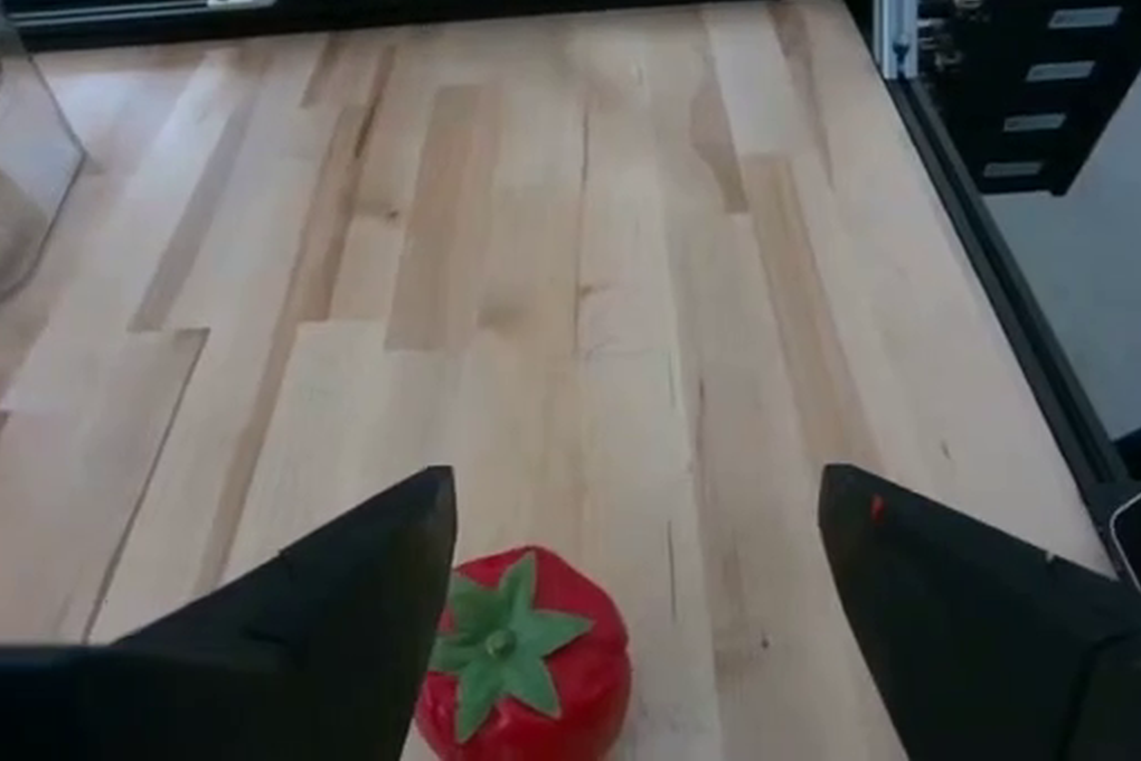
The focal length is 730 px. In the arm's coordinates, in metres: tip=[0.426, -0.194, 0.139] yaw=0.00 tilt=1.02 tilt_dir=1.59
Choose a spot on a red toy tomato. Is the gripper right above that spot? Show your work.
Red toy tomato: at (522, 701)
Spot straight below the gripper: (635, 688)
Error right in the picture ≈ -0.028 m
Error up in the picture ≈ -0.007 m
Picture right, in the arm's axes = (cos(yaw), sin(yaw)) = (cos(0.00), sin(0.00)) = (1.000, 0.000)
Picture up, in the arm's axes = (-sin(yaw), cos(yaw)) = (0.000, 1.000)
Move = error right × picture right + error up × picture up = -0.028 × (1.000, 0.000) + (-0.007) × (0.000, 1.000) = (-0.028, -0.007) m
New position = tip + move = (0.426, -0.194) + (-0.028, -0.007) = (0.398, -0.201) m
Length of the move = √((-0.028)² + (-0.007)²) = 0.029 m
Lined up (within 0.02 m)? 0.029 ≥ 0.02, so no
